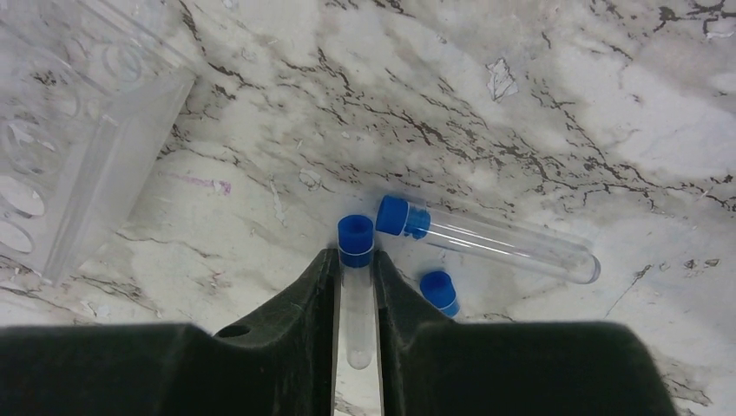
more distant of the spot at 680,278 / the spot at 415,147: the spot at 680,278
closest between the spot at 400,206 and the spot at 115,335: the spot at 115,335
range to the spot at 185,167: 13cm
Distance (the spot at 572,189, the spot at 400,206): 6cm
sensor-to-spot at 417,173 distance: 13cm
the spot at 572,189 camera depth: 13cm
